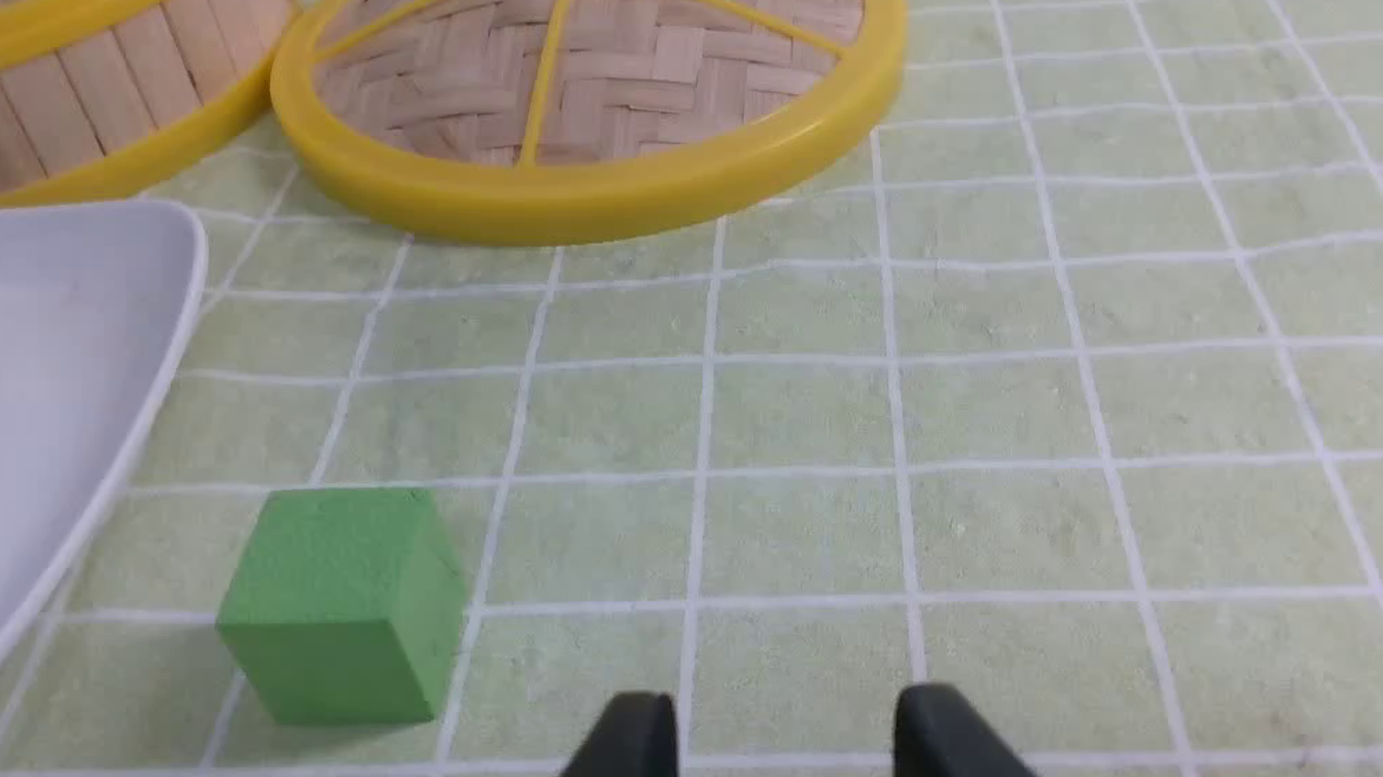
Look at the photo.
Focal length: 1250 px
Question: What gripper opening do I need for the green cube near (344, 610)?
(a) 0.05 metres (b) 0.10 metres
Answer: a

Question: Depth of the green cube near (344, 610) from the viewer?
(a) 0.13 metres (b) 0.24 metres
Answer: b

